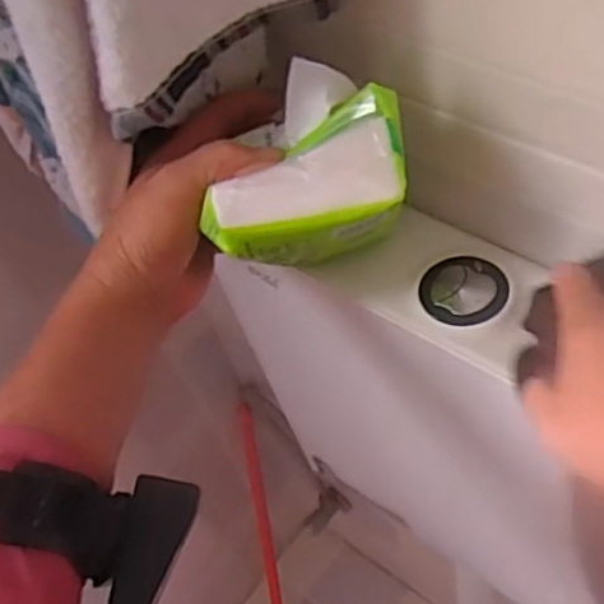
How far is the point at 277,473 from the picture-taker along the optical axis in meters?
1.170

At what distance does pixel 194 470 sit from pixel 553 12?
30.93 inches

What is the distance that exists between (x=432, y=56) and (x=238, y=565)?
110.9 cm

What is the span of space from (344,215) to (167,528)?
17.4cm

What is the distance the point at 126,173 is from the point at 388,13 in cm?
16.6

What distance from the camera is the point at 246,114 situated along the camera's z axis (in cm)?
47.0

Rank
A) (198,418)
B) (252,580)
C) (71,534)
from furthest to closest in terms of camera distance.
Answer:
(252,580) → (198,418) → (71,534)

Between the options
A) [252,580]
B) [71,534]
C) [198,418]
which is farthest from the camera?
[252,580]

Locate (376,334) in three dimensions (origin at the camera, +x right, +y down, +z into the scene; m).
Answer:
(0.048, 0.021, 0.464)

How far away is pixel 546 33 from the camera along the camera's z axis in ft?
1.134

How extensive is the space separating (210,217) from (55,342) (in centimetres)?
9.4

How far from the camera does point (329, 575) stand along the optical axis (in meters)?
1.310

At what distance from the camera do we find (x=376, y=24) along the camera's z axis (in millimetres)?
420

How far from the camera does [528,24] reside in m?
0.351

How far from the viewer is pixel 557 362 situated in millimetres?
344

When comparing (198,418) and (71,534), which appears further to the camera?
(198,418)

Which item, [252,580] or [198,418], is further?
[252,580]

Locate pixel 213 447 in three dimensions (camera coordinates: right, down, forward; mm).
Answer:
(-115, 200, 1015)

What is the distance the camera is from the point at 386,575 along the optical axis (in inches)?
51.12

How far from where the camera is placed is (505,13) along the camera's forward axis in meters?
0.357

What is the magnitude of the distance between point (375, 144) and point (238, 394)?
2.356 feet

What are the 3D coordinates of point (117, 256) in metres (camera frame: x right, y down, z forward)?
(-0.088, -0.020, 0.389)
